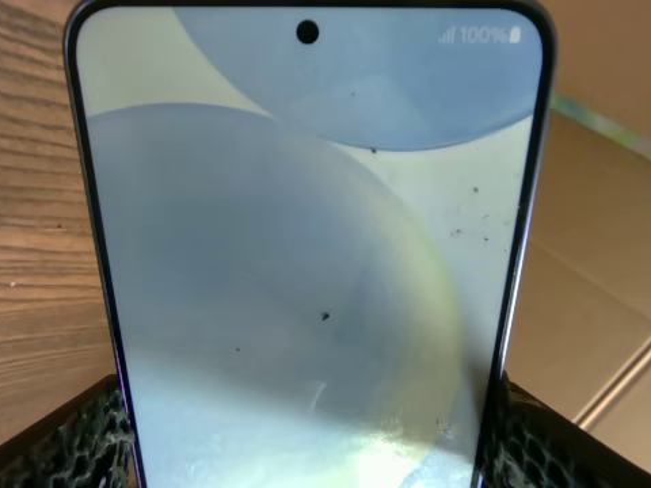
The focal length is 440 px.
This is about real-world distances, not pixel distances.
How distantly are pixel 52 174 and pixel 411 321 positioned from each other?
19.1 cm

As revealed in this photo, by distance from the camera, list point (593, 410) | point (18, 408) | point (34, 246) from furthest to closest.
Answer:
point (593, 410)
point (18, 408)
point (34, 246)

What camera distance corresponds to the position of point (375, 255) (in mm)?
76

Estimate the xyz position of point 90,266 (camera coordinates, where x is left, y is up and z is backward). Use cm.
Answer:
(13.7, -1.3, -25.3)

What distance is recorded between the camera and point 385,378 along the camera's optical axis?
8.4 cm

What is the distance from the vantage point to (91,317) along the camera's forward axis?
280mm

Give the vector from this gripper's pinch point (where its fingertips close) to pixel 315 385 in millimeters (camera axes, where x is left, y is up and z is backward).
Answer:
(-1, 7, 11)

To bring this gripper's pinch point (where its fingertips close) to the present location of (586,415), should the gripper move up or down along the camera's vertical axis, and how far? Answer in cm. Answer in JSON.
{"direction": "down", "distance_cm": 25.8}

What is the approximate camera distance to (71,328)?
0.890 ft

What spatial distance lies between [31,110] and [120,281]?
14.3 centimetres

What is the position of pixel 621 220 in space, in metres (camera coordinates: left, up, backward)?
(-0.492, 0.039, -0.736)

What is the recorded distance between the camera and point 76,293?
258 mm

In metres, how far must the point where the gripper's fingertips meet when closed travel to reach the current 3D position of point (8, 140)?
0.168

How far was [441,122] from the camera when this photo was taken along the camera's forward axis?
0.068m

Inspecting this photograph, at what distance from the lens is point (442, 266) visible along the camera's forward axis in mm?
76

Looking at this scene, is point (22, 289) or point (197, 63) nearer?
point (197, 63)

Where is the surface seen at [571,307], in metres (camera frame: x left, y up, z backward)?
(-0.423, -0.109, -0.762)

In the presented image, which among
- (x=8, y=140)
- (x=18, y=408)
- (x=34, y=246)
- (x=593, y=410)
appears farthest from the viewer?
(x=593, y=410)

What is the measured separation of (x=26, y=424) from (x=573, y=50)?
0.709m

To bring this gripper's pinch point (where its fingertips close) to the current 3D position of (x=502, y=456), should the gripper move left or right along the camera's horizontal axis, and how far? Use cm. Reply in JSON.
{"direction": "right", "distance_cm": 3.7}

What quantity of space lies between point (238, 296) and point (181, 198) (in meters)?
0.020

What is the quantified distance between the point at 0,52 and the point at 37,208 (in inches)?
2.89

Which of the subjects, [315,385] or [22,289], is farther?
[22,289]

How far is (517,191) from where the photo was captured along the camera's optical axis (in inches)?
2.83

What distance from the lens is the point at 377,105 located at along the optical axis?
67 millimetres

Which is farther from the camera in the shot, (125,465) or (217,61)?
(125,465)

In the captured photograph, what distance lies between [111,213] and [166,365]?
0.099ft
